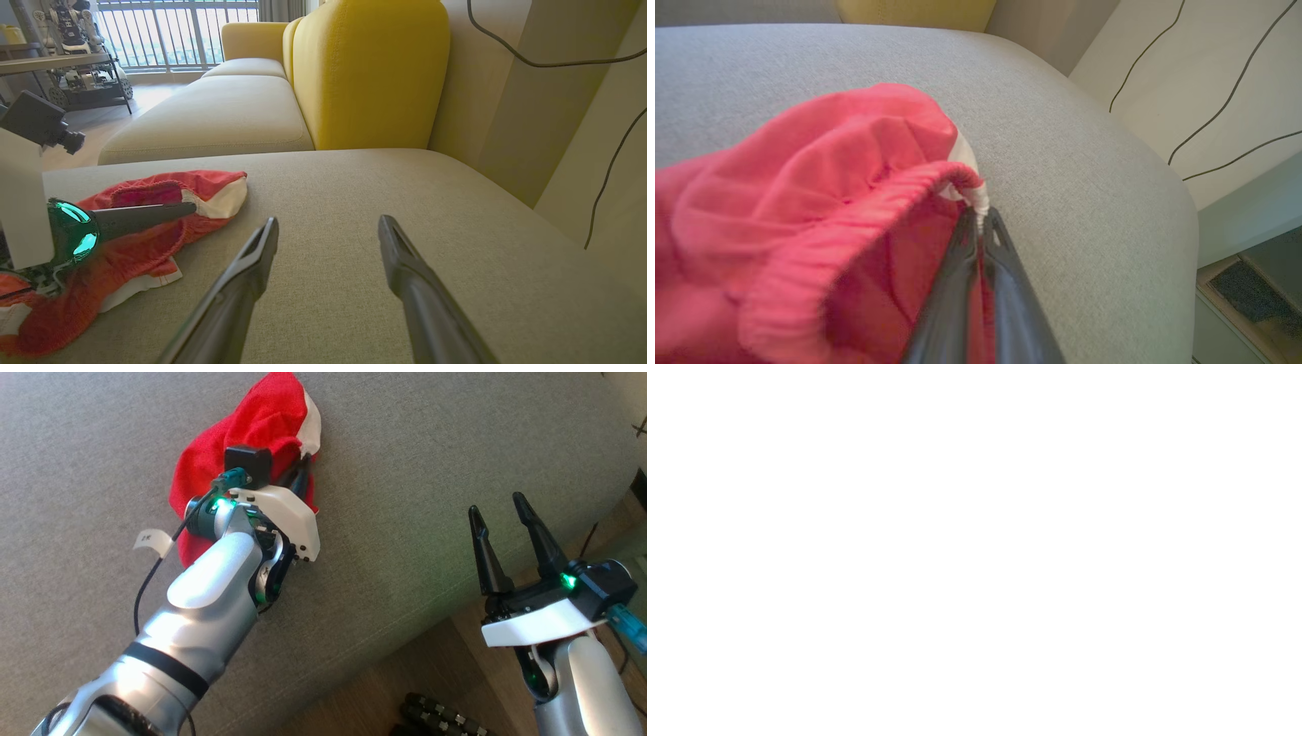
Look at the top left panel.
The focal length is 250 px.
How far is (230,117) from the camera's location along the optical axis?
0.76 m

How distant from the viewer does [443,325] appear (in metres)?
0.06

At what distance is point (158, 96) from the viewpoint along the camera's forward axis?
2.75m

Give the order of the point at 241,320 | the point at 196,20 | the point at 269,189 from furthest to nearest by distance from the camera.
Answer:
1. the point at 196,20
2. the point at 269,189
3. the point at 241,320

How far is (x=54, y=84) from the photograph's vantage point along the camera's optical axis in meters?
2.19

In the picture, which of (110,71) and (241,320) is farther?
(110,71)

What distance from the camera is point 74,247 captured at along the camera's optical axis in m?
0.19

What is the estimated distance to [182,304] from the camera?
0.707ft

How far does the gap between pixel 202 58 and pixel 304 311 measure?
4.29m

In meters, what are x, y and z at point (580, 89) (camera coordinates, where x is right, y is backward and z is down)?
(0.531, -0.490, -0.235)

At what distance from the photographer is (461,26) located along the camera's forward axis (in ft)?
1.81

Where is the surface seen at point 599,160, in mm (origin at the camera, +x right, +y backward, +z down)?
(582, -499, -88)

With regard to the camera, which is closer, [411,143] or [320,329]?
[320,329]

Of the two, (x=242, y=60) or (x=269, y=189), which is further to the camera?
(x=242, y=60)

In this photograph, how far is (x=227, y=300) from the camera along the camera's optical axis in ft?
0.23

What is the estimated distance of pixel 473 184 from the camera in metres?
0.42

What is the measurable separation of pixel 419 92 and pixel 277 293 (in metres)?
0.59

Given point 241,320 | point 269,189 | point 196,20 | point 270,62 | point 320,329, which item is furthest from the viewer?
point 196,20

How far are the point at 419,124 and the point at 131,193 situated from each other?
0.64m

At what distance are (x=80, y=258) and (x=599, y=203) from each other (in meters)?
0.84

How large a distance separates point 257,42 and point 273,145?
2.44 metres

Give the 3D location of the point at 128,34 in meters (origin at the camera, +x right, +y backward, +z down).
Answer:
(-2.626, -3.212, -2.260)

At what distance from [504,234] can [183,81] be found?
13.812 feet
